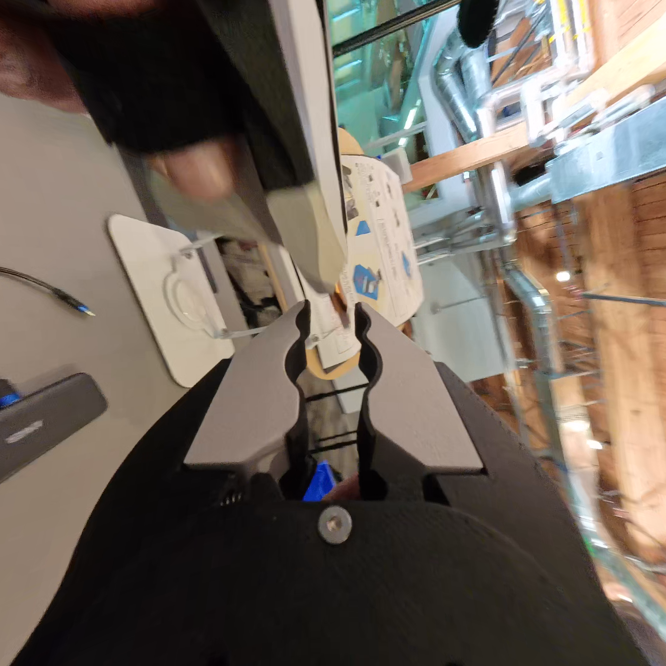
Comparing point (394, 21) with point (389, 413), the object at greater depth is point (394, 21).
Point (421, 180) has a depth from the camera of 2.5 m.
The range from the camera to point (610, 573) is 3.1 m.
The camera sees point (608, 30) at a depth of 2.2 m.
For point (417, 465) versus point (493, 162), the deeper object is point (493, 162).
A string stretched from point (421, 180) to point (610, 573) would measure 4.7 m.
